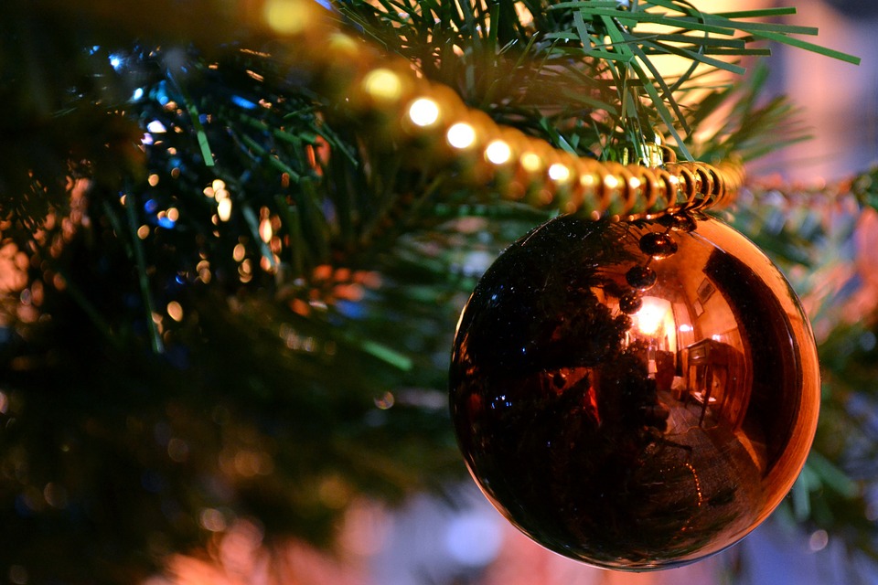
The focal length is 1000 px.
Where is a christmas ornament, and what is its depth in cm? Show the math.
Location: (634, 388)
Endpoints: (453, 366), (818, 408)
Apparent size = √((818 - 453)² + (408 - 366)²) = 367 px
Physical size ≈ 6.5 cm
Distance = focal length × physical size / apparent size = 1000 × 6.5 / 367 = 17.7 cm
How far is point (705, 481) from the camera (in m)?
0.176
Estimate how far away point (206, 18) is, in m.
0.123
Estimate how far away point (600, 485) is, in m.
0.174
